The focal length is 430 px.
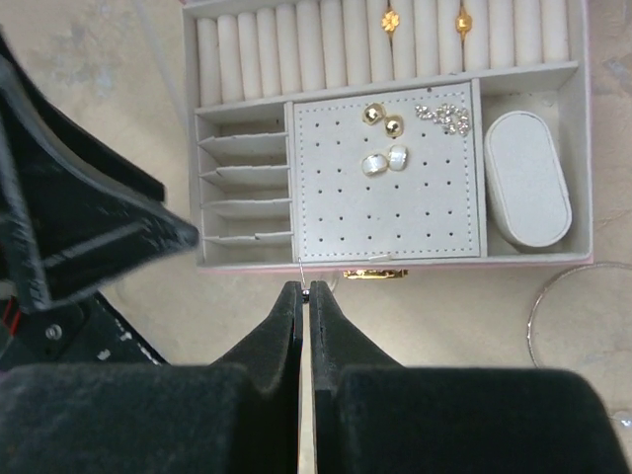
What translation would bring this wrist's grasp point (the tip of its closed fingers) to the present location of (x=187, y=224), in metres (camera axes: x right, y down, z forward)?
(-0.064, -0.024, 0.075)

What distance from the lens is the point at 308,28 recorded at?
263mm

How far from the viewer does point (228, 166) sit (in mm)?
291

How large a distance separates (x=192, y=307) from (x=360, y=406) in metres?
0.35

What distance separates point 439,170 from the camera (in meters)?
0.24

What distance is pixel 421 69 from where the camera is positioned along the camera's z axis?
0.25m

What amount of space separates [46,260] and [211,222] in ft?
0.36

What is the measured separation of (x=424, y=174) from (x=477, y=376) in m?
0.22

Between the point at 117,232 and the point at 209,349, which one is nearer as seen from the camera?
the point at 117,232

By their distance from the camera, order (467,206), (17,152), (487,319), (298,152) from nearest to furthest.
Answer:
(17,152)
(467,206)
(298,152)
(487,319)

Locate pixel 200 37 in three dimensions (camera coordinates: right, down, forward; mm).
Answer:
(-74, -129, 277)

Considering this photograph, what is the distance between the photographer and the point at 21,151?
156 millimetres

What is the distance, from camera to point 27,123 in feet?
0.49

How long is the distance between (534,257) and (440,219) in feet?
0.17

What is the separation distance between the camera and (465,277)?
31.2 centimetres

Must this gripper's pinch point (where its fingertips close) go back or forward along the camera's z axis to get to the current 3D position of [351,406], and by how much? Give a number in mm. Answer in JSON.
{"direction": "back", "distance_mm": 117}

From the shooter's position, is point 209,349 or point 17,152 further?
point 209,349

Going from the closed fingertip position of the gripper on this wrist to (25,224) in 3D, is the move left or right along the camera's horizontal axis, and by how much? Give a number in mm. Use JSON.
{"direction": "left", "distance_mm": 110}

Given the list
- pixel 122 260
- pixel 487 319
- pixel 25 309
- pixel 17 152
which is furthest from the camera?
pixel 487 319

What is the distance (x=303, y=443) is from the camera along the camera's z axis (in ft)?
0.21

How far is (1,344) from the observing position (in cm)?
40.3

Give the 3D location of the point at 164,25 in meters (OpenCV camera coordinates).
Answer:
(-0.128, -0.179, 0.361)

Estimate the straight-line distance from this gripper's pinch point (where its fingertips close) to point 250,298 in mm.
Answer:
211

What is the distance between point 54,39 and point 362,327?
375mm

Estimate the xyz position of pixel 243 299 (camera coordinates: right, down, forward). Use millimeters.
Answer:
(-60, 52, 353)

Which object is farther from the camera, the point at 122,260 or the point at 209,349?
the point at 209,349

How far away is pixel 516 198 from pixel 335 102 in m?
0.12
